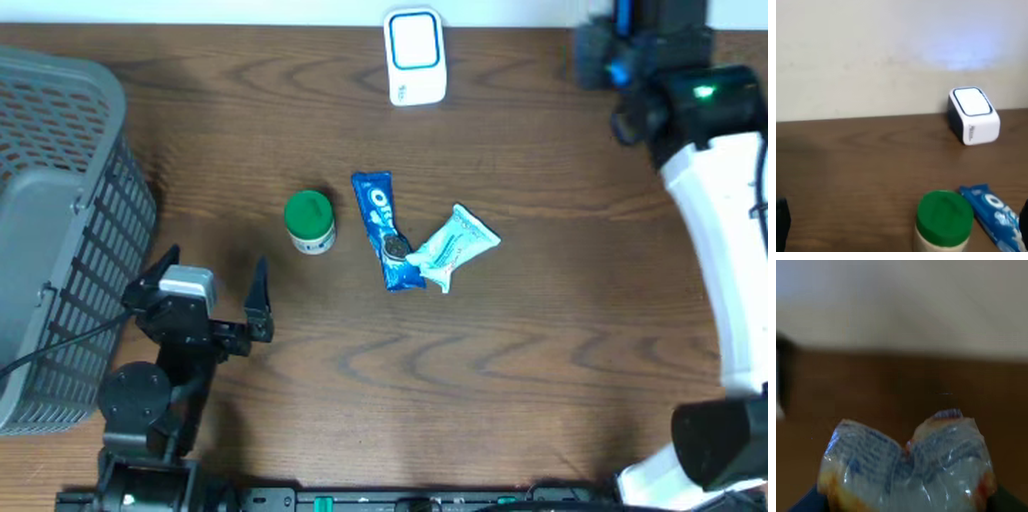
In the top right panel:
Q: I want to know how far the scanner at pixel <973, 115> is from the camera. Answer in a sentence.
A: That's 20.4 inches.
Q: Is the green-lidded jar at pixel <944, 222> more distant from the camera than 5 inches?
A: Yes.
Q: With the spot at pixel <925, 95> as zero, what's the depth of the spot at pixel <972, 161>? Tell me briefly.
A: Estimated -5.2 inches.
